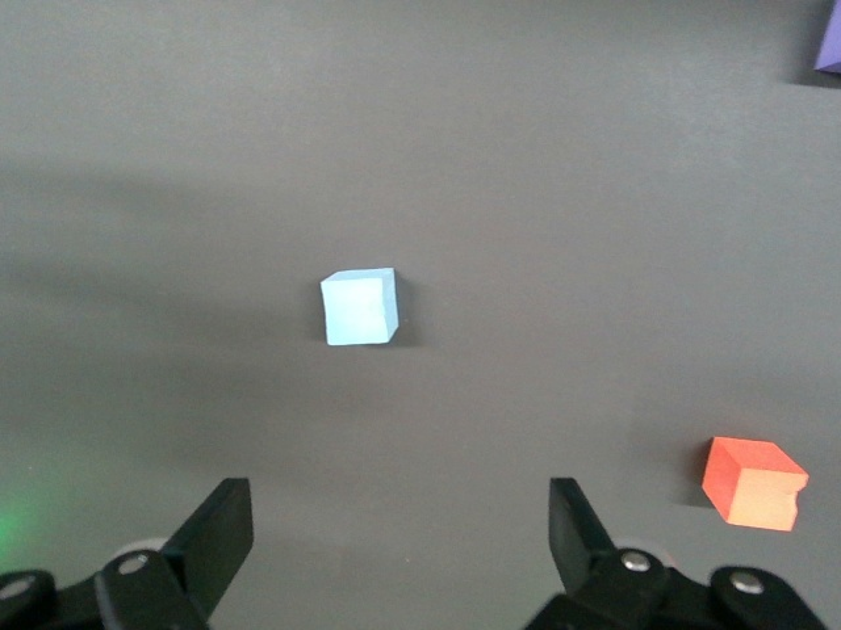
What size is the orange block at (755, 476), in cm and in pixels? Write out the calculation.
Actual size ≈ 8.6 cm
Edges: (749, 527), (760, 441)
Apparent size = √((760 - 749)² + (527 - 441)²) = 87 px
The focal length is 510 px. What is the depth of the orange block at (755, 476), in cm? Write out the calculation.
Distance from the camera = focal length · actual size / apparent size = 510 · 8.6 / 87 = 50.4 cm
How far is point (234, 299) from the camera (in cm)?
54.2
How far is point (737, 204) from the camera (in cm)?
46.9
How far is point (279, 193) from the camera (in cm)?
50.9
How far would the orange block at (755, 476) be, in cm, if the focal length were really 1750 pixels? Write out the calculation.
Distance from the camera = focal length · actual size / apparent size = 1750 · 8.6 / 87 = 173.0 cm
